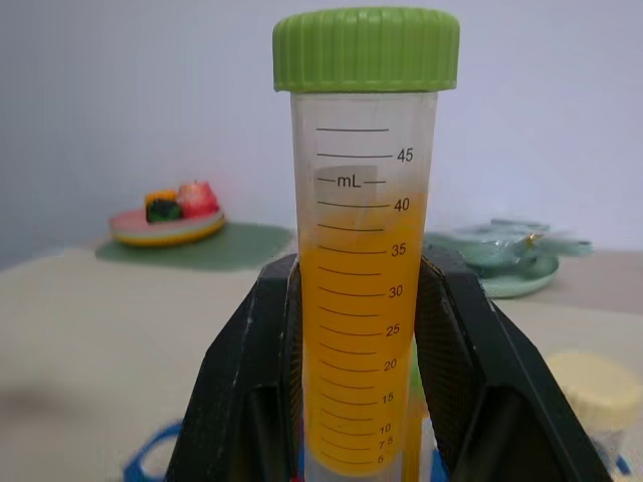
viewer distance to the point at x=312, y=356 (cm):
9
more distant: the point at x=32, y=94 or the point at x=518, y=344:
point at x=32, y=94
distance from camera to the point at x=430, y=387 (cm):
8
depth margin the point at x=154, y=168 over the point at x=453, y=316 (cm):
76
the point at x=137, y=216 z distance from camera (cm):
77
